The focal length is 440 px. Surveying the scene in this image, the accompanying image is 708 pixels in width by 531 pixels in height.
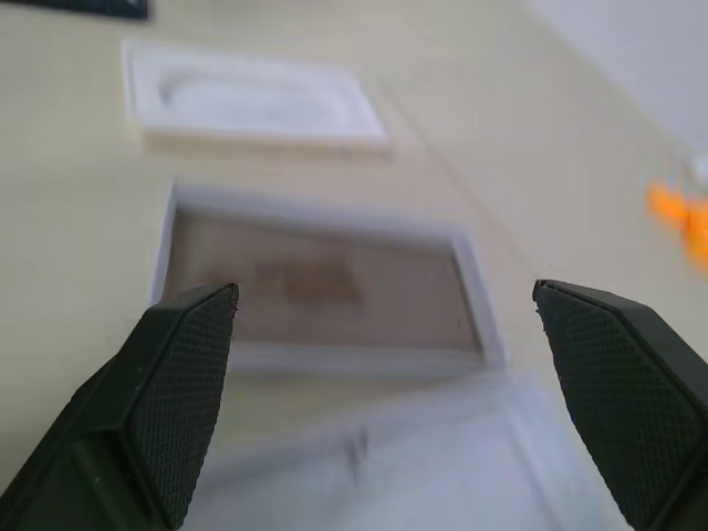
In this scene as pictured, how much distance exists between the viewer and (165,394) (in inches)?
2.55

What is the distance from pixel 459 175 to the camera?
32.3 cm

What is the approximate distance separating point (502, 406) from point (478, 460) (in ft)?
0.106

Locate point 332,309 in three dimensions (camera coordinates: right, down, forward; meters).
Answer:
(-0.008, 0.023, 0.224)

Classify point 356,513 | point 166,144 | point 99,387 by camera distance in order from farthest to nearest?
point 166,144 > point 356,513 > point 99,387

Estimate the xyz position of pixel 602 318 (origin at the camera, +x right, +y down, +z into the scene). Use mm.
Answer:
(45, 9, 76)

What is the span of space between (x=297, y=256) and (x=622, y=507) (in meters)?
0.188

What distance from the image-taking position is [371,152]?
30.9 cm

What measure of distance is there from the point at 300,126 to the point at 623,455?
0.276 metres

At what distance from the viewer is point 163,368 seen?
0.211ft

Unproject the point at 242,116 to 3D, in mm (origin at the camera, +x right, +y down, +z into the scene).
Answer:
(-70, -99, 291)

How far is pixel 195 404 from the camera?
0.075 meters

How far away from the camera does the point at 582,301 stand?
8.3 cm

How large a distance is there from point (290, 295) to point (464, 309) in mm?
99

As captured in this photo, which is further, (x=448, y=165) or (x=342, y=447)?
(x=448, y=165)

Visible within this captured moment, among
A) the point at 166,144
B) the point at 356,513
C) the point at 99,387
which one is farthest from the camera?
the point at 166,144

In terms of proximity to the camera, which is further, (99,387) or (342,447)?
(342,447)

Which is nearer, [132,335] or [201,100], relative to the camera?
[132,335]

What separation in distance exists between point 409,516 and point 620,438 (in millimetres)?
128

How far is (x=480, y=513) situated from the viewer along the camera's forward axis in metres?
0.182

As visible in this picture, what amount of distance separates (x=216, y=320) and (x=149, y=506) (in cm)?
3.4

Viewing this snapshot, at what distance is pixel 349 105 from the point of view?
13.20 inches

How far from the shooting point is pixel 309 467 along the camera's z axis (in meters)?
0.173
